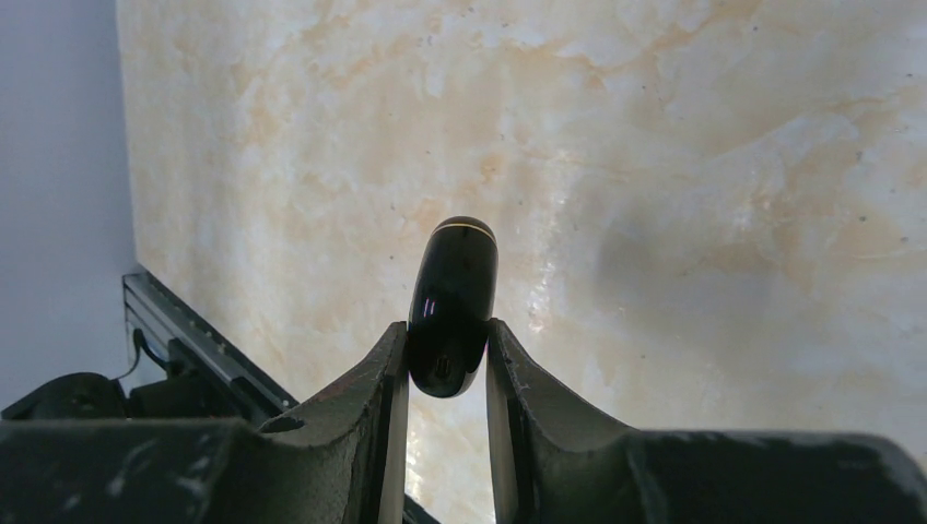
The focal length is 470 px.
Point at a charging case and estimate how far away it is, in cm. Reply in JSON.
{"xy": [454, 306], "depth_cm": 12.3}
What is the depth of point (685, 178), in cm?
16.3
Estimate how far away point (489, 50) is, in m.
0.211
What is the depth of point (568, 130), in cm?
19.1
